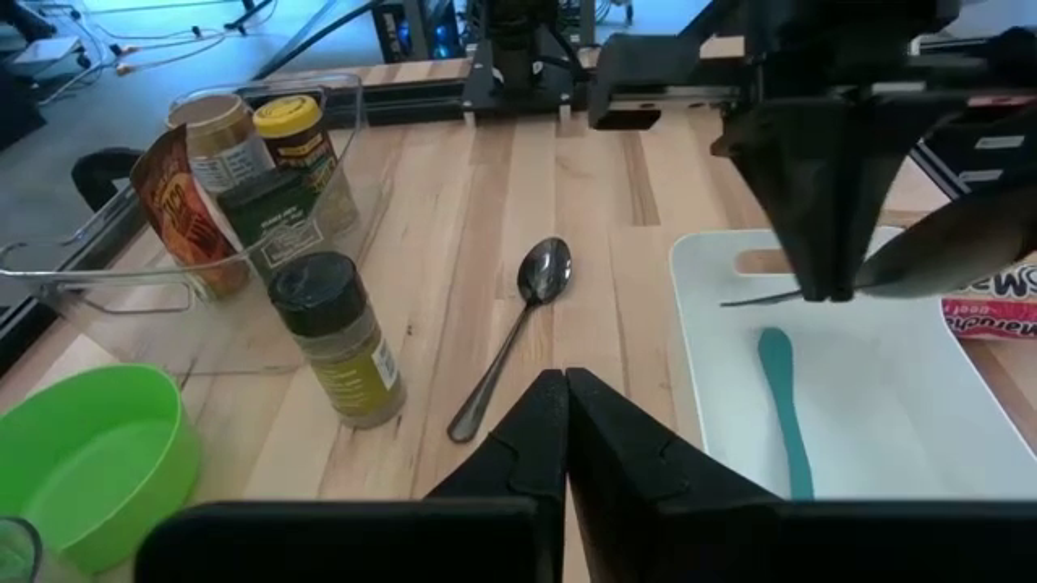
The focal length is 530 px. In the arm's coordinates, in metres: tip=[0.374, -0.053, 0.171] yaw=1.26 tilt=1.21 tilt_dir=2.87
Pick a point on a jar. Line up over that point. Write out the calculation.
Jar: pixel (318, 293)
Where the gripper would land: below the image
Error right in the image ≈ -0.119 m
Error up in the image ≈ 0.127 m
Image right, in the arm's axes = (cos(yaw), sin(yaw)) = (cos(1.26), sin(1.26)) = (0.306, 0.952)
Image up, in the arm's axes = (-sin(yaw), cos(yaw)) = (-0.952, 0.306)
Move = error right × image right + error up × image up = -0.119 × (0.306, 0.952) + 0.127 × (-0.952, 0.306) = (-0.157, -0.074) m
Goal = tip + move = (0.374, -0.053) + (-0.157, -0.074) = (0.217, -0.127) m
Distance to move = √((-0.157)² + (-0.074)²) = 0.174 m
Already lined up (within 0.02 m)? 0.174 ≥ 0.02, so no
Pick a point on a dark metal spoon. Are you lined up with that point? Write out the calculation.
Dark metal spoon: pixel (545, 272)
Where the gripper would land: below the image
Error right in the image ≈ -0.011 m
Error up in the image ≈ 0.230 m
Image right, in the arm's axes = (cos(yaw), sin(yaw)) = (cos(1.26), sin(1.26)) = (0.306, 0.952)
Image up, in the arm's axes = (-sin(yaw), cos(yaw)) = (-0.952, 0.306)
Move = error right × image right + error up × image up = -0.011 × (0.306, 0.952) + 0.230 × (-0.952, 0.306) = (-0.222, 0.060) m
Goal = tip + move = (0.374, -0.053) + (-0.222, 0.060) = (0.152, 0.007) m
Distance to move = √((-0.222)² + 0.060²) = 0.230 m
Lined up (within 0.02 m)? 0.230 ≥ 0.02, so no
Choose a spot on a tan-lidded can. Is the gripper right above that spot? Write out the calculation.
Tan-lidded can: pixel (229, 156)
Where the gripper would land: below the image
Error right in the image ≈ -0.248 m
Error up in the image ≈ 0.307 m
Image right, in the arm's axes = (cos(yaw), sin(yaw)) = (cos(1.26), sin(1.26)) = (0.306, 0.952)
Image up, in the arm's axes = (-sin(yaw), cos(yaw)) = (-0.952, 0.306)
Move = error right × image right + error up × image up = -0.248 × (0.306, 0.952) + 0.307 × (-0.952, 0.306) = (-0.368, -0.142) m
Goal = tip + move = (0.374, -0.053) + (-0.368, -0.142) = (0.006, -0.195) m
Distance to move = √((-0.368)² + (-0.142)²) = 0.394 m
Lined up (within 0.02 m)? 0.394 ≥ 0.02, so no
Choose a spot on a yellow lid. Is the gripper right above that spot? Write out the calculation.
Yellow lid: pixel (289, 114)
Where the gripper would land: below the image
Error right in the image ≈ -0.191 m
Error up in the image ≈ 0.315 m
Image right, in the arm's axes = (cos(yaw), sin(yaw)) = (cos(1.26), sin(1.26)) = (0.306, 0.952)
Image up, in the arm's axes = (-sin(yaw), cos(yaw)) = (-0.952, 0.306)
Move = error right × image right + error up × image up = -0.191 × (0.306, 0.952) + 0.315 × (-0.952, 0.306) = (-0.358, -0.085) m
Goal = tip + move = (0.374, -0.053) + (-0.358, -0.085) = (0.016, -0.138) m
Distance to move = √((-0.358)² + (-0.085)²) = 0.368 m
Lined up (within 0.02 m)? 0.368 ≥ 0.02, so no
